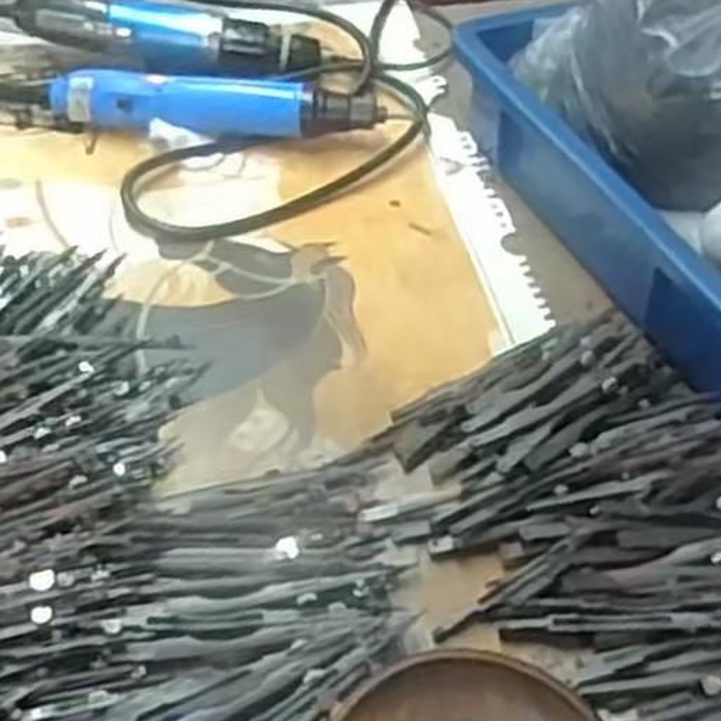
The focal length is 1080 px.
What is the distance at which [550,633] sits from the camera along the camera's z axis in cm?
45.5

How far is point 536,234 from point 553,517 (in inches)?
8.41

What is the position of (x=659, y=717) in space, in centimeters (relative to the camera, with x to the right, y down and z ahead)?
(11.1, 13.1, 43.4)

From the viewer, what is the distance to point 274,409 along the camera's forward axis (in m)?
0.534

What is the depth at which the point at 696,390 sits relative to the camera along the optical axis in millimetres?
550

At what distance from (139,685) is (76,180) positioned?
323 millimetres

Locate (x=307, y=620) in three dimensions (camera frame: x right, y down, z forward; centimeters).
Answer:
(-2.2, 10.0, 44.4)

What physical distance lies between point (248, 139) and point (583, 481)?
318mm

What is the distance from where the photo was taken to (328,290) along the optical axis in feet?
1.937

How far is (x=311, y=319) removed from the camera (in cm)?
57.7

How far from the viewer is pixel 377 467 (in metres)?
0.510

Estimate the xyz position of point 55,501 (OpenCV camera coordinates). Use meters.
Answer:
(-0.124, 0.055, 0.447)

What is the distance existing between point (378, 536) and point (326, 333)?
0.126 m

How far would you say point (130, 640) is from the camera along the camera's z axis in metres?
0.434

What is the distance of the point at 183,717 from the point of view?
0.426 m

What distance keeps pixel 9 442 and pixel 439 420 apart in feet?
0.628

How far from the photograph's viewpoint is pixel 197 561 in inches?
17.92

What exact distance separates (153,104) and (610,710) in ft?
1.422
